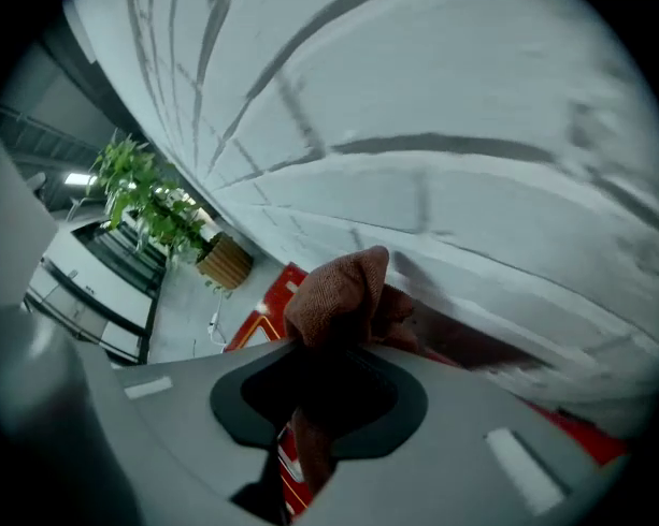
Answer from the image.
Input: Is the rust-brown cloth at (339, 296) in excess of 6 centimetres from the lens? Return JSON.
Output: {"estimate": true}
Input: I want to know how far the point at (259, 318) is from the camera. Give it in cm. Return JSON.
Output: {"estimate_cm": 16.5}
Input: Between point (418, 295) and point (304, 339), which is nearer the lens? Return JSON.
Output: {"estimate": "point (304, 339)"}
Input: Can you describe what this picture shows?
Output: A wide-angle view from a gripper shows a brown cloth by its jaws, with a pale brick wall and a potted plant beyond.
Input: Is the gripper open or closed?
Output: It looks partly closed, with a cloth at its jaws.
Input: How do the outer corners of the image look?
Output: Dark, almost black
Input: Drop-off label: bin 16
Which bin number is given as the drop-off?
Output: Bin 16
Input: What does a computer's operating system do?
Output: It manages the computer's hardware and lets other programs run.
